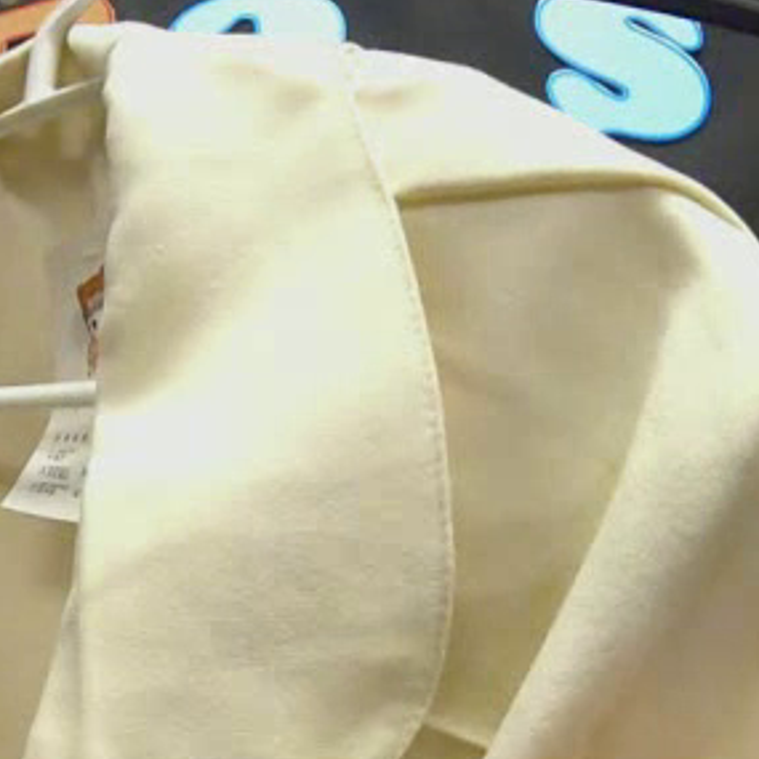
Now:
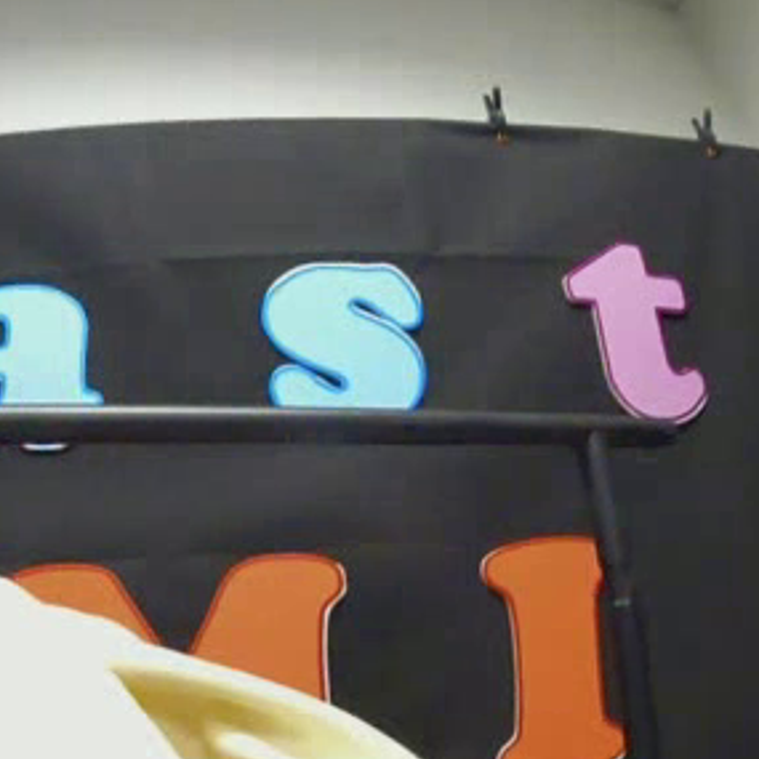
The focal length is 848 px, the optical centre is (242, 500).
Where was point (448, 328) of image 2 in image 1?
[729, 58]
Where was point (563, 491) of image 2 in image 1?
out of view
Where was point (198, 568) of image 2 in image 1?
hidden
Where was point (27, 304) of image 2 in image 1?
[278, 3]
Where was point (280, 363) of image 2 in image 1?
[557, 67]
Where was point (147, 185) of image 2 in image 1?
out of view
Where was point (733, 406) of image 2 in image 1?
out of view
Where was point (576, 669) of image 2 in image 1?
out of view
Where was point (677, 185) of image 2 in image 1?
out of view
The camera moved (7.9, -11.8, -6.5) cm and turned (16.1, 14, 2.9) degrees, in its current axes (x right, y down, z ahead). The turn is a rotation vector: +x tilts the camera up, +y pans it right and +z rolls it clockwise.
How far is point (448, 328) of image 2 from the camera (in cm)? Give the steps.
In image 1: (729, 58)
Lens distortion: too large to triangulate
Estimated depth ≈ 116.6 cm
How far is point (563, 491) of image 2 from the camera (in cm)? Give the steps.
In image 1: out of view, so can't triangulate
Estimated depth ≈ 105.3 cm
